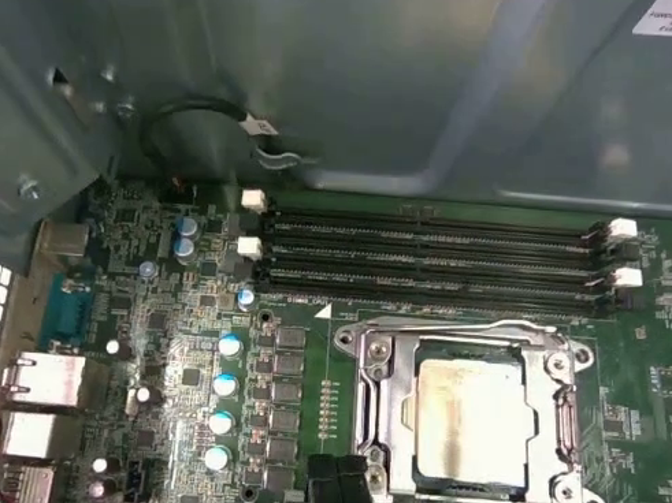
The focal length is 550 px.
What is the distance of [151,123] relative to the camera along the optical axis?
0.179 metres

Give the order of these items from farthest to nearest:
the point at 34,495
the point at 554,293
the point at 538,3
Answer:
the point at 554,293
the point at 34,495
the point at 538,3

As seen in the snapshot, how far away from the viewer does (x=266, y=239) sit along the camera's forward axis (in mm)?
214

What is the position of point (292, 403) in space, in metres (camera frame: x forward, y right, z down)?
(0.204, -0.017, 0.058)

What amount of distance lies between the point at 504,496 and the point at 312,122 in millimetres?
151

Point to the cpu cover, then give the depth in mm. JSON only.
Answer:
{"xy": [464, 342], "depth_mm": 213}

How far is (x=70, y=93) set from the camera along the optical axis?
14.8 centimetres

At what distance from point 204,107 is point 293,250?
70 mm

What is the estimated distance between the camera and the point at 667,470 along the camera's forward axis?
0.682ft

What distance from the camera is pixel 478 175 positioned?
220mm

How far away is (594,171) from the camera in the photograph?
0.698ft

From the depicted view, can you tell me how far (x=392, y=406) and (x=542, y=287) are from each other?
8.0cm

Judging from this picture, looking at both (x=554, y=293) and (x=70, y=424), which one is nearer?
(x=70, y=424)

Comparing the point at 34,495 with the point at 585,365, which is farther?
the point at 585,365

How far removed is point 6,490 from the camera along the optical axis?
0.172 meters

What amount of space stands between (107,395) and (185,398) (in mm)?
30

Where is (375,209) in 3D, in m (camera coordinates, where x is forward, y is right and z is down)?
(0.233, 0.016, -0.018)

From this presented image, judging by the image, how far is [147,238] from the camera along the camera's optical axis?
22.2 cm
